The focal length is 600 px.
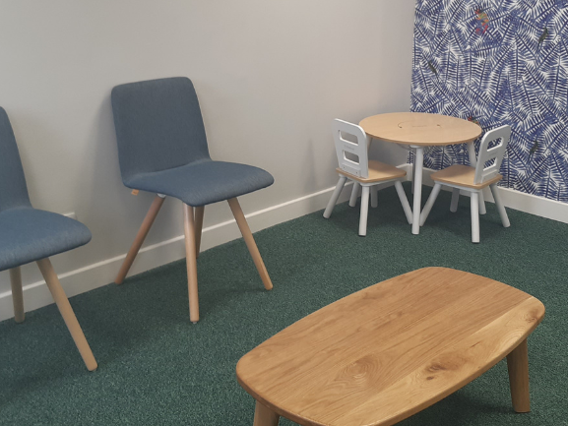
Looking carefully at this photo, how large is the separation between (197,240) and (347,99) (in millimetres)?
1268

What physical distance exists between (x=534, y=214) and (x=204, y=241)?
5.81ft

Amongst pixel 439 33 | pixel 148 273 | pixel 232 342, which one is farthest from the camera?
pixel 439 33

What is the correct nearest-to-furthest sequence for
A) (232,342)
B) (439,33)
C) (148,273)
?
(232,342) < (148,273) < (439,33)

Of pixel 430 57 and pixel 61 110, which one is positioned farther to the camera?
pixel 430 57

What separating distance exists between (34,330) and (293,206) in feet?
4.82

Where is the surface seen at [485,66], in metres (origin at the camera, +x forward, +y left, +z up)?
(3.31, -1.12, 0.81)

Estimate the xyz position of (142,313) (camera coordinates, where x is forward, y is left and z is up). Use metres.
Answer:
(2.36, 0.55, -0.39)

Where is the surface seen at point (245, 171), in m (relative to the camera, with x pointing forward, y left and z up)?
(2.39, 0.15, 0.16)

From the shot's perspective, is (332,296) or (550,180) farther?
(550,180)

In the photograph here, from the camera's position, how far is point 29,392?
1912mm

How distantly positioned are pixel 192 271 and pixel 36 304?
2.21ft

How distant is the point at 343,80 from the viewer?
10.9 ft

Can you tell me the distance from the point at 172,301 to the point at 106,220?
463 mm

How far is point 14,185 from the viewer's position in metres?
2.13

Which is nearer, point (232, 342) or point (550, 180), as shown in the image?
point (232, 342)

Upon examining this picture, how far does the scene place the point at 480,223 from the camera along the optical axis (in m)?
3.14

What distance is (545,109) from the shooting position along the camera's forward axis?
3.09 meters

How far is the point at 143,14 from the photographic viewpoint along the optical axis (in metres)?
2.47

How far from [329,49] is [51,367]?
6.77 ft

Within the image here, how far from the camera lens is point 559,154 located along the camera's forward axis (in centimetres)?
310

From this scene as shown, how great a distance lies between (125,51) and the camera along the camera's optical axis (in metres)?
2.45

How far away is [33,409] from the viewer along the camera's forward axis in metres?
1.83
